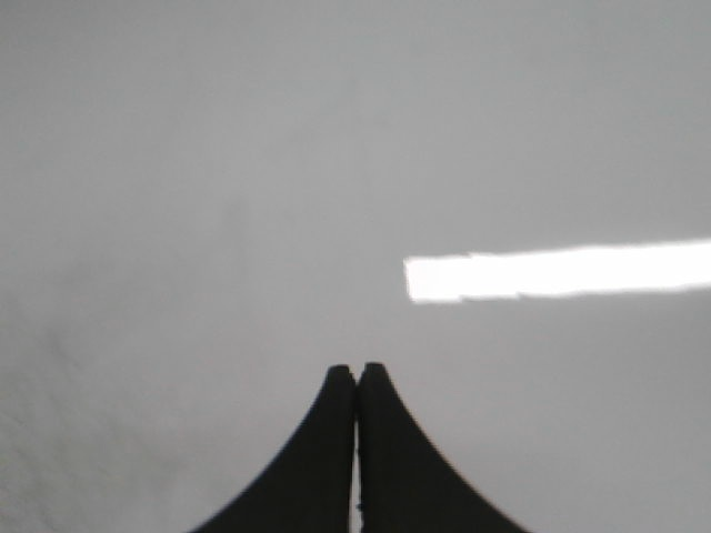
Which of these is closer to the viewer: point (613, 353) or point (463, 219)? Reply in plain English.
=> Point (613, 353) is nearer the lens.
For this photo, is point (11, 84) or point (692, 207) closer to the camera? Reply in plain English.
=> Point (692, 207), it seems.
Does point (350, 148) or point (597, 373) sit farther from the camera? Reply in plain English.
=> Point (350, 148) is farther.
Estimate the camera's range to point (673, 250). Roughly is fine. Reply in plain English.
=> Its depth is about 235 millimetres.
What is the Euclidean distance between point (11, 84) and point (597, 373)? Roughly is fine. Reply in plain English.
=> I get 487 millimetres.
